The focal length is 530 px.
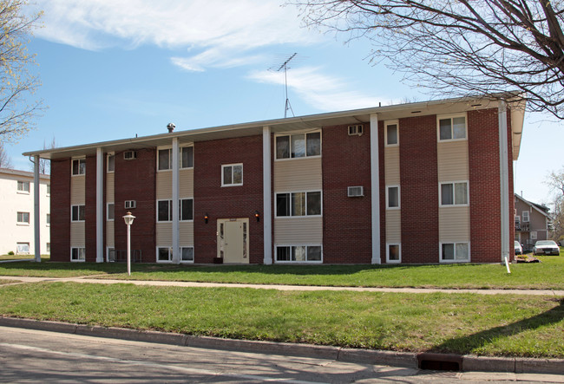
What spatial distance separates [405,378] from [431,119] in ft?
53.4

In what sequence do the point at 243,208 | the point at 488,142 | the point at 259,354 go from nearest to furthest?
the point at 259,354 → the point at 488,142 → the point at 243,208

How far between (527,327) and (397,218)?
13681 millimetres

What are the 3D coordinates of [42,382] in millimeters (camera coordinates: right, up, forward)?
(-2855, -2272, 6266)

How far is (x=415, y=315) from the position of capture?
29.2 feet

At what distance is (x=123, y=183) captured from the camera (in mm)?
28219

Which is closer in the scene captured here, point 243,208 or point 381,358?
point 381,358

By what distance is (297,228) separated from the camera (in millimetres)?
23516

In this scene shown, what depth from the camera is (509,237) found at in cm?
1959

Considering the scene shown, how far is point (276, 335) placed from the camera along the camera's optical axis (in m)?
8.28

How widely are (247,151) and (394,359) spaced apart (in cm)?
1849

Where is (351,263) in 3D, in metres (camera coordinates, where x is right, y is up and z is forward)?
(2.95, -3.00, 22.22)

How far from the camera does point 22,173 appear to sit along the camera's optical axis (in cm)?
4481

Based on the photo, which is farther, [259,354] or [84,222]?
[84,222]

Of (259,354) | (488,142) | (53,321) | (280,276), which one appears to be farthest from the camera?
(488,142)

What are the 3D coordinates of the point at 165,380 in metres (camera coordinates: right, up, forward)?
(-1.41, -2.28, 6.37)

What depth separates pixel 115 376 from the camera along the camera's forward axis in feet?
21.4

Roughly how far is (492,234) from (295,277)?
8.75 meters

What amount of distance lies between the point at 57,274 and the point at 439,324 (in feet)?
50.9

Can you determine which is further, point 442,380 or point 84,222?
point 84,222

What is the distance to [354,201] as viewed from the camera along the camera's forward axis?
72.9 feet

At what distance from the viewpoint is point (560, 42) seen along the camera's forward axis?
8250mm

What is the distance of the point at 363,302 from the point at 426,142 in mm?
12196
